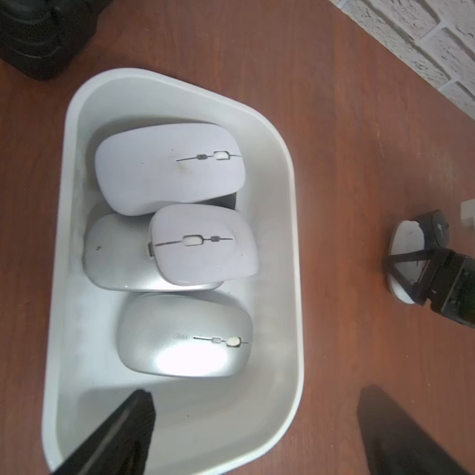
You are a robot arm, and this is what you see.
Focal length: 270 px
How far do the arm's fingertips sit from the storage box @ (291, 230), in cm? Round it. 14 centimetres
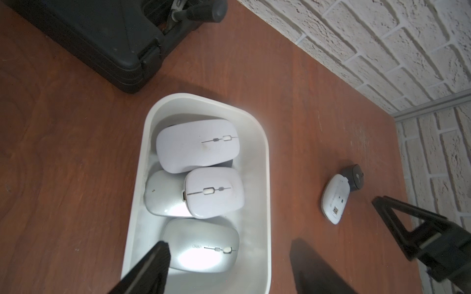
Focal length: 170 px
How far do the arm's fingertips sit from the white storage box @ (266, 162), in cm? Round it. 15 centimetres
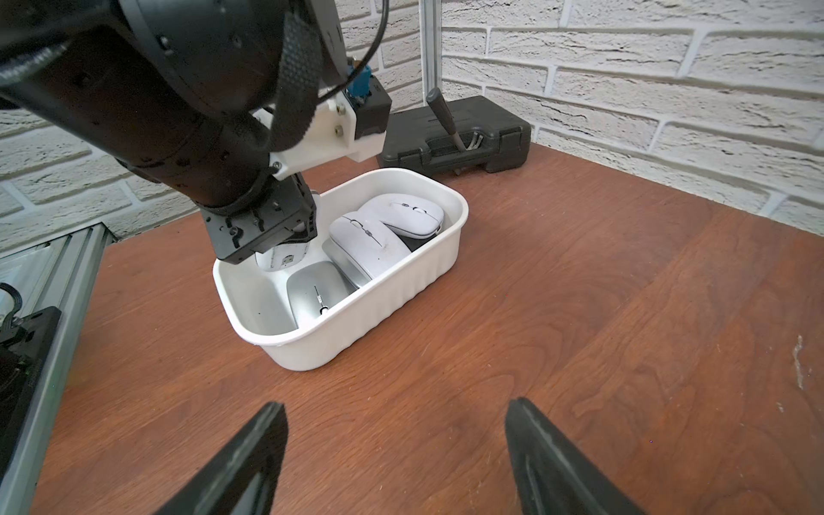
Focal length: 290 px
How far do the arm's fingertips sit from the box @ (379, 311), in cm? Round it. 17 centimetres
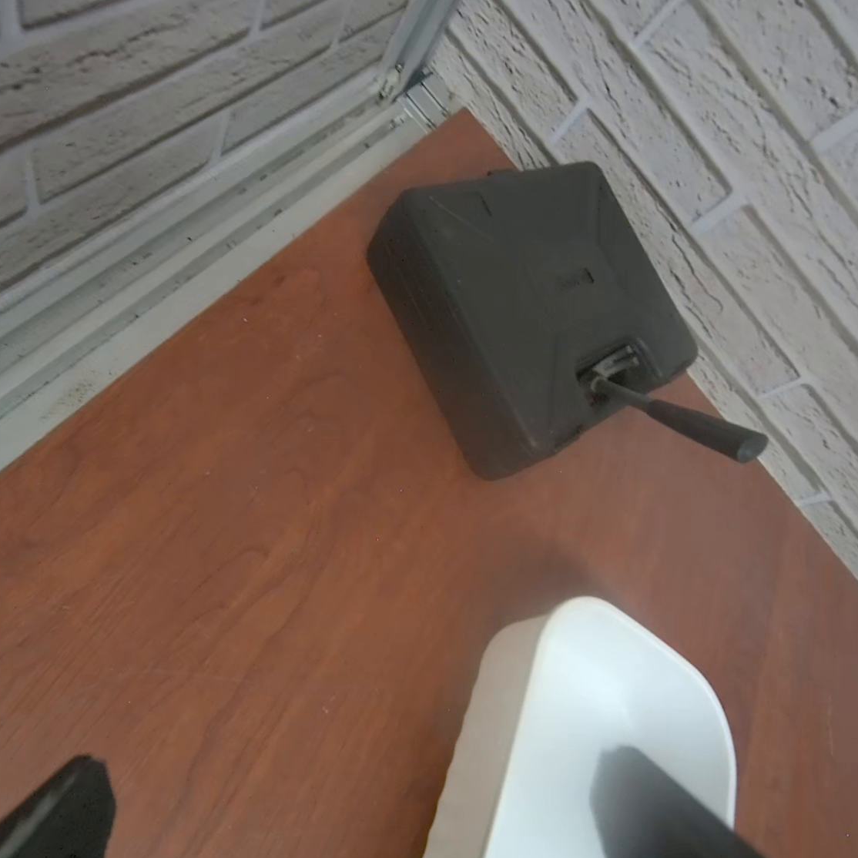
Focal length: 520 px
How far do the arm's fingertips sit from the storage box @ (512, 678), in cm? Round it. 21 centimetres
